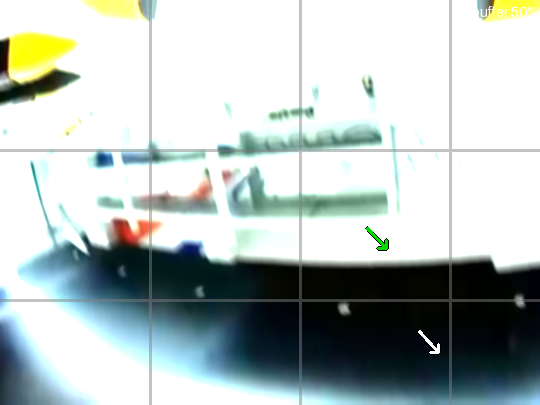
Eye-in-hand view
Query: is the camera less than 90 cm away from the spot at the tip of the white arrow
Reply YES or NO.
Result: NO
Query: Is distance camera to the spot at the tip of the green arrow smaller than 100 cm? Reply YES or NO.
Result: NO
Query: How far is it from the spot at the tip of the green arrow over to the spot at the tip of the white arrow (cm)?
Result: 131 cm
